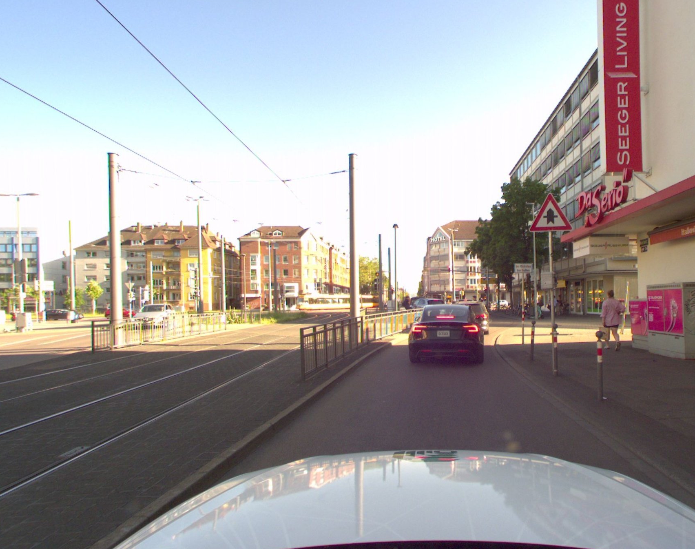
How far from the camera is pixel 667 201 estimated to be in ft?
22.6

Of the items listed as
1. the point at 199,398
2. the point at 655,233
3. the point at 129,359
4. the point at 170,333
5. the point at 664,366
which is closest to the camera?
the point at 199,398

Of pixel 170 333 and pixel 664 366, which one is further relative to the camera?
pixel 170 333

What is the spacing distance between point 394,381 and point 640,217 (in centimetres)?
695

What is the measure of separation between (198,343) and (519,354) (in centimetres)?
1162

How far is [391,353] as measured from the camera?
37.1 ft

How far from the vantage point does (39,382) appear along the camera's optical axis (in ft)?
28.5

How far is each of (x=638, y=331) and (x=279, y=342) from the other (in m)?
11.5

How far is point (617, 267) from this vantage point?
25.6m

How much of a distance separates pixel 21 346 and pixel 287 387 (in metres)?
16.3

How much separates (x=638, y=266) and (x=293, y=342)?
1147 cm

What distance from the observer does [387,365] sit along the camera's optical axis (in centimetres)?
931

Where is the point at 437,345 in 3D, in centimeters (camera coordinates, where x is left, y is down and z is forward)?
(-209, 161, 876)

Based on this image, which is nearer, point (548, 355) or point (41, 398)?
point (41, 398)

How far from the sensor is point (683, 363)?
7.02 meters

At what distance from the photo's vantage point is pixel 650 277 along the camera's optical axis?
9586mm

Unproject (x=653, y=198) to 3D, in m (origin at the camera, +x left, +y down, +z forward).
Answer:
(-6.17, -1.54, 7.11)

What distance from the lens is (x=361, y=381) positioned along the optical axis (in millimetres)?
7492

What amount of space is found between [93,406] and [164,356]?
235 inches

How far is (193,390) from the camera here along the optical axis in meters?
7.15

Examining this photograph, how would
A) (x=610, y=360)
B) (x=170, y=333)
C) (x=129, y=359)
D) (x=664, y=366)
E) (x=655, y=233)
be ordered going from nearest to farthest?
(x=664, y=366) < (x=610, y=360) < (x=655, y=233) < (x=129, y=359) < (x=170, y=333)

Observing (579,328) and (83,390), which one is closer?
(83,390)

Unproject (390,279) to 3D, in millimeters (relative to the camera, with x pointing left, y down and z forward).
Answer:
(-4308, 508, 37469)
